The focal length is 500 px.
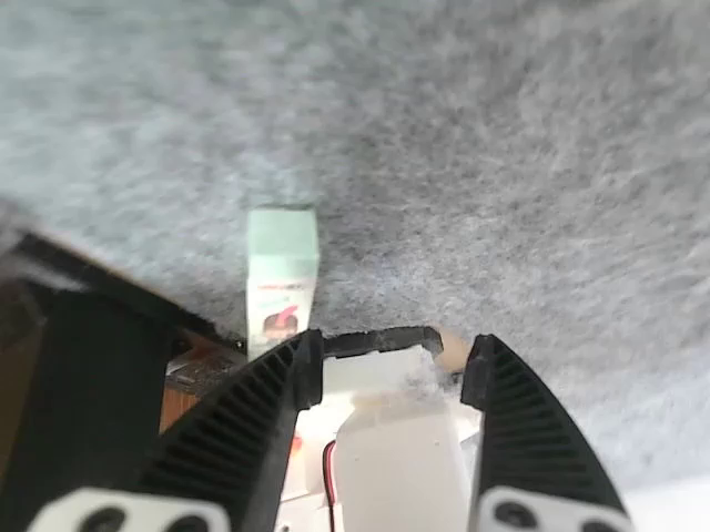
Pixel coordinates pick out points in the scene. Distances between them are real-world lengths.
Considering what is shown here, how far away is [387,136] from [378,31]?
0.022m

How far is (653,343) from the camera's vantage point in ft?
0.678

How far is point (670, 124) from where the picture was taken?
113 millimetres

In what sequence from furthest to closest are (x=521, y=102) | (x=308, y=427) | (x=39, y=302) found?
(x=308, y=427) > (x=39, y=302) > (x=521, y=102)

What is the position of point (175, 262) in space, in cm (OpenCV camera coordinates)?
(-4.8, -0.1, 12.8)

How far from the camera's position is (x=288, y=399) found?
0.364 feet

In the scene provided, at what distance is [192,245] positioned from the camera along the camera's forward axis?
0.406 feet

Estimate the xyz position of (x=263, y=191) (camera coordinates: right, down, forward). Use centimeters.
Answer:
(-2.3, -1.7, 11.3)

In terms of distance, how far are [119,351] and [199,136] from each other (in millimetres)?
66

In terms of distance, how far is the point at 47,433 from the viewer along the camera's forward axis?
10.9cm

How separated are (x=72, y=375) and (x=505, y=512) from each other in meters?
0.102

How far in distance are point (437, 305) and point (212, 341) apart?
72mm

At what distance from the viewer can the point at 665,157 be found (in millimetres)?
121

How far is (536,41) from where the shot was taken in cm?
9.3

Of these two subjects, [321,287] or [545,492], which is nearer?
[545,492]

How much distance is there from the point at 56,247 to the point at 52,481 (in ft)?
0.171

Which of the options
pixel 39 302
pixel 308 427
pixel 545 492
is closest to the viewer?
pixel 545 492

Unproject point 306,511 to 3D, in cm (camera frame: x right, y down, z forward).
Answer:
(-2.2, 9.0, 18.5)

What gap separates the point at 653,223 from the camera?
140mm

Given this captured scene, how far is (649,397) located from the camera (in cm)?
26.1

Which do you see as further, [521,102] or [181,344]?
[181,344]

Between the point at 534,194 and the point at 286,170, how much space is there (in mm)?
61

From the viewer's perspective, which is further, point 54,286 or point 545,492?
point 54,286
